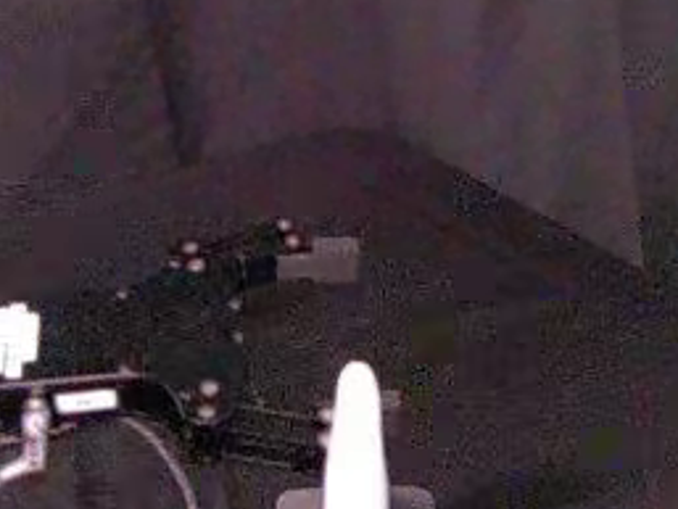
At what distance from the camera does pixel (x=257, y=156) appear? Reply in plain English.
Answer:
Pixel (x=257, y=156) has a depth from the camera of 0.87 m.
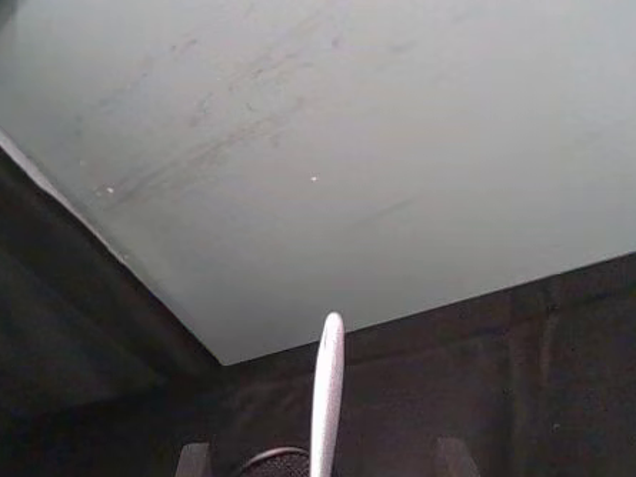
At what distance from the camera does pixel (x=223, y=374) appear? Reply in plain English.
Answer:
Pixel (x=223, y=374) has a depth from the camera of 0.58 m.
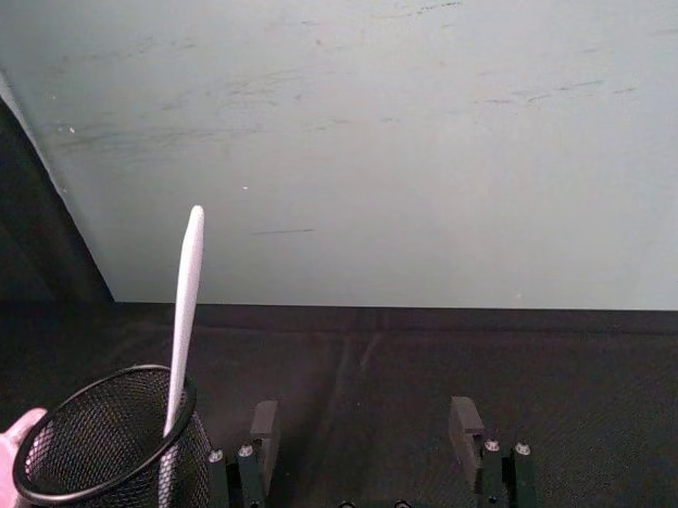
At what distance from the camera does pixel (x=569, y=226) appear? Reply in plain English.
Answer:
Pixel (x=569, y=226) has a depth from the camera of 0.66 m.
